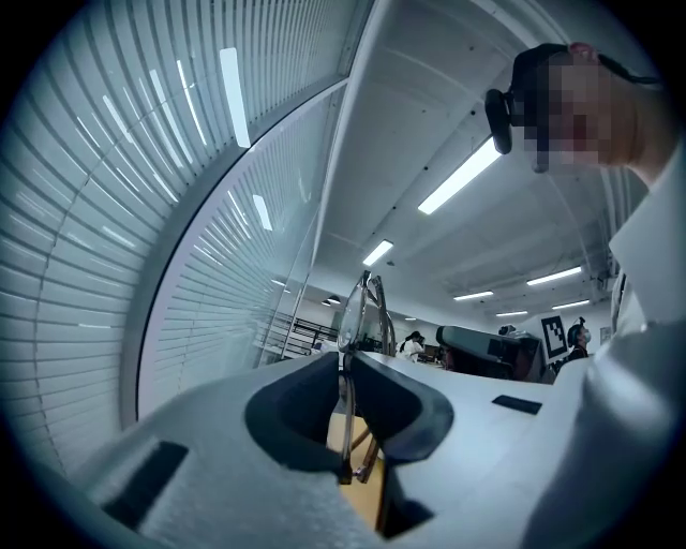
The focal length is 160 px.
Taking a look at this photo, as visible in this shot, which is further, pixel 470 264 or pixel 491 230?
pixel 470 264

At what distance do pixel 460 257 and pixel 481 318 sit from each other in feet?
13.124

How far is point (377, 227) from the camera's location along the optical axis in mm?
3904

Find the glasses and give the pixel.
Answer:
(360, 309)

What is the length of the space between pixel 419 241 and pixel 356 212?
5.858 feet

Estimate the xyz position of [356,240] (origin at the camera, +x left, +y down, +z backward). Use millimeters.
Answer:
(-399, -935, -4597)

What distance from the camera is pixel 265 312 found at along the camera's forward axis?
0.993 metres

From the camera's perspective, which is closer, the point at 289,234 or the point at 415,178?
the point at 289,234

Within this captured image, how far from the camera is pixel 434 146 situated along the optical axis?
165.8 centimetres

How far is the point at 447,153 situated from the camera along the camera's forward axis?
1781 mm

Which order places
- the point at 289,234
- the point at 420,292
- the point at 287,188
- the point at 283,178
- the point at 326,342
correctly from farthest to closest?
the point at 420,292 > the point at 326,342 > the point at 289,234 > the point at 287,188 > the point at 283,178

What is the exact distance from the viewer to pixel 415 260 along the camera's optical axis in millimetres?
4678

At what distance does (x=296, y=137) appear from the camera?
481 mm

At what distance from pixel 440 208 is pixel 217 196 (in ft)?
11.264

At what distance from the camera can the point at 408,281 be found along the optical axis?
17.419 feet

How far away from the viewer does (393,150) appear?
6.340 feet

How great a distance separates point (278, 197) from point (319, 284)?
14.343 feet

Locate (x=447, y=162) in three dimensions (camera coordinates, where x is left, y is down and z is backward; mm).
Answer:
(-1573, -1663, -1898)
